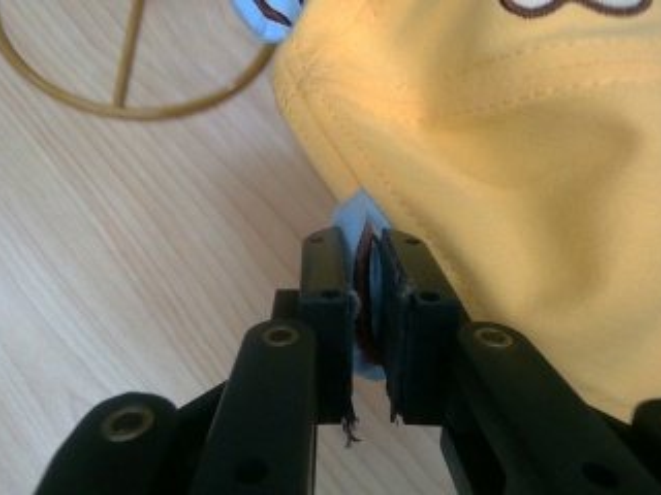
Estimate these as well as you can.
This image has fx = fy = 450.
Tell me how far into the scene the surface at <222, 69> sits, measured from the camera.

0.251m.

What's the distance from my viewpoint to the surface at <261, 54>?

0.258m.

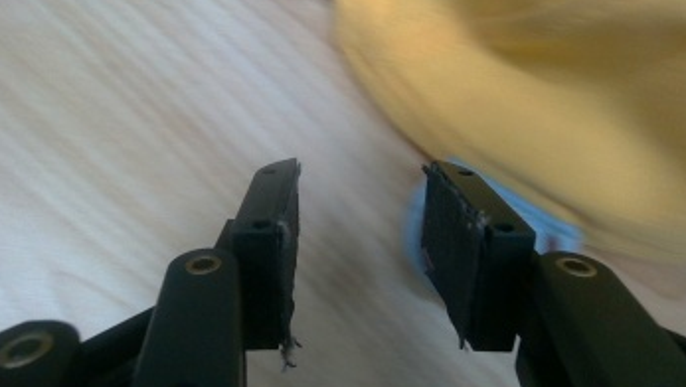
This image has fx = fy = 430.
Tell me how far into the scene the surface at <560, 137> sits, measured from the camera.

0.136m.

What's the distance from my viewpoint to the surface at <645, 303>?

0.146m.

